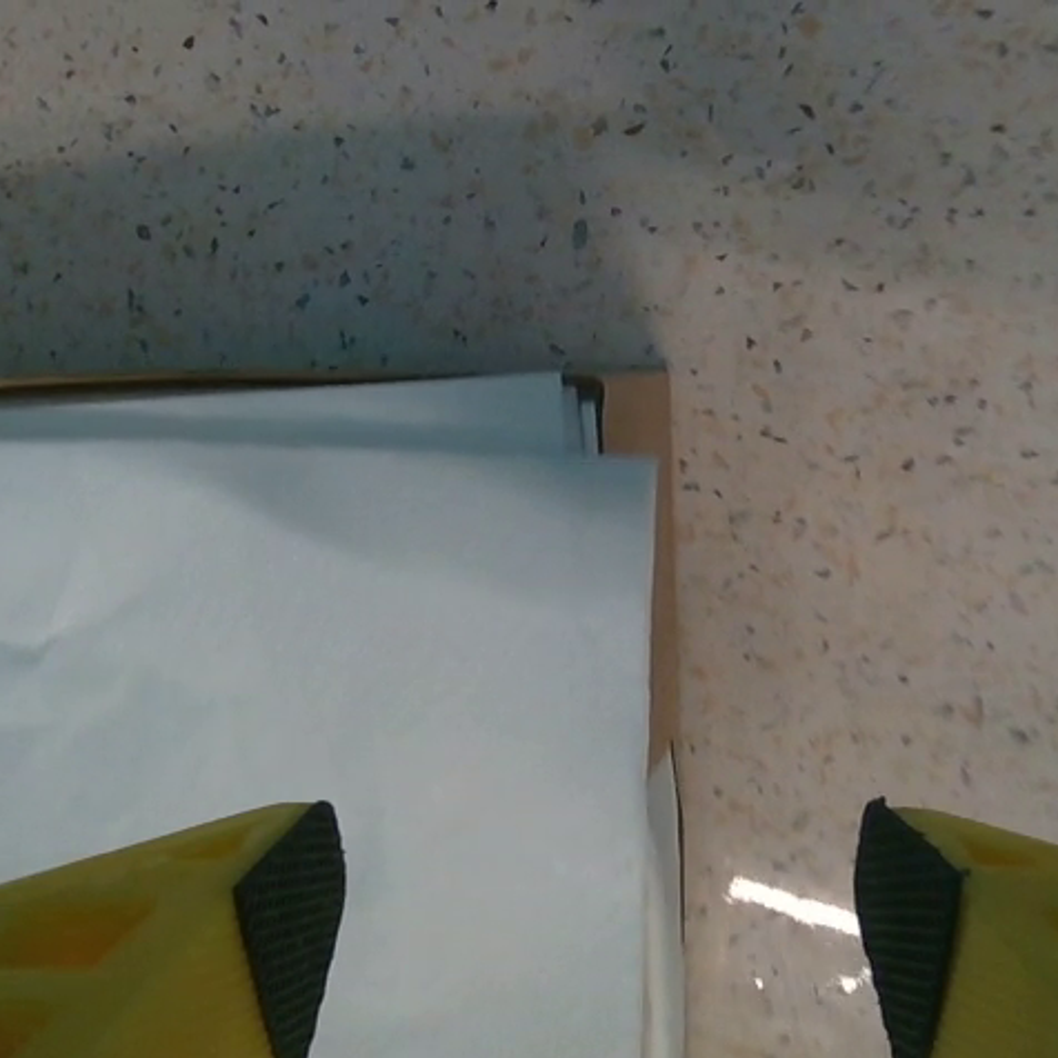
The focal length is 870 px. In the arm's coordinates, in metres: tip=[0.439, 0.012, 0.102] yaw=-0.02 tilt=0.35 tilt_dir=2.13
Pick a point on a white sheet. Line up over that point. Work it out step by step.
White sheet: at (138, 643)
Spot straight below the gripper: (640, 741)
Error right in the picture ≈ -0.082 m
Error up in the picture ≈ 0.007 m
Picture right, in the arm's axes = (cos(yaw), sin(yaw)) = (cos(-0.02), sin(-0.02)) = (1.000, -0.020)
Picture up, in the arm's axes = (-sin(yaw), cos(yaw)) = (0.020, 1.000)
Move = error right * picture right + error up * picture up = -0.082 * (1.000, -0.020) + 0.007 * (0.020, 1.000) = (-0.082, 0.009) m
Target = tip + move = (0.439, 0.012) + (-0.082, 0.009) = (0.357, 0.021) m
Distance to move = sqrt((-0.082)^2 + 0.009^2) = 0.082 m
Already lined up (within 0.02 m)? 0.082 >= 0.02, so no
